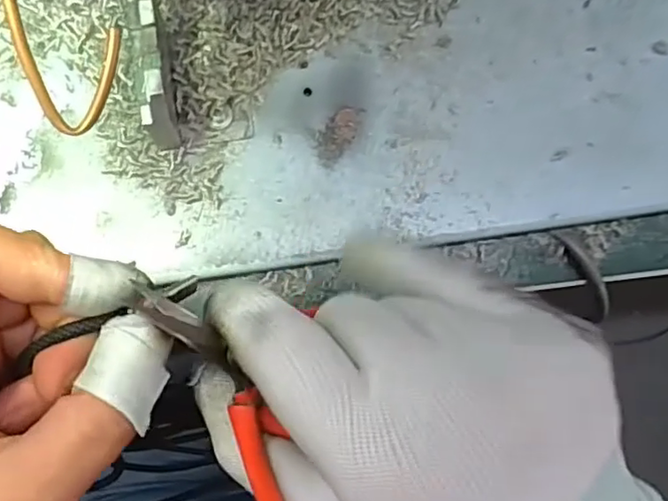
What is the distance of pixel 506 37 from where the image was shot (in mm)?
276

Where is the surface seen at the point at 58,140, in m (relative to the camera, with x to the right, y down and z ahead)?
(-0.119, -0.048, 0.249)

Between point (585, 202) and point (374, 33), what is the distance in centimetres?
11.2

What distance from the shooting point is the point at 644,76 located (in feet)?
0.91

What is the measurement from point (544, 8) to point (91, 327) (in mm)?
233

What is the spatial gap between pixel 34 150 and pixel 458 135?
0.18 meters

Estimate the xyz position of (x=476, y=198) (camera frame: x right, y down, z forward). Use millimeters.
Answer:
(57, -21, 265)

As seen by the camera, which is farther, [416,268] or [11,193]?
[11,193]

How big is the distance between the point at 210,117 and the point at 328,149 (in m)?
0.05

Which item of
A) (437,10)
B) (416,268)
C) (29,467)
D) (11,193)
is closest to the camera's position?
(29,467)

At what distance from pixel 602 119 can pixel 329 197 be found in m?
0.12

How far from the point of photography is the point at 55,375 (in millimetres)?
152

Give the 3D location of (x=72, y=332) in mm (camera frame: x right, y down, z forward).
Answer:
(-70, 22, 154)

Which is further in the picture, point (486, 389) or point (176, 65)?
point (176, 65)

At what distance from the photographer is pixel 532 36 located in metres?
0.28

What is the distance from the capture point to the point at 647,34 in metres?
0.28

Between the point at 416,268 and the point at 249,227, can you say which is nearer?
the point at 416,268

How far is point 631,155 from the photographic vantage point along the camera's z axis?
273 millimetres

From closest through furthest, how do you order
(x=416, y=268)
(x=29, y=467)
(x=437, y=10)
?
(x=29, y=467)
(x=416, y=268)
(x=437, y=10)

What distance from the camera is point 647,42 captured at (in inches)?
11.11

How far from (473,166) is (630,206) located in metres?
0.07

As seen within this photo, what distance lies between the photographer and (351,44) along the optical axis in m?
0.27

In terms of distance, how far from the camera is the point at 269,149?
0.848ft
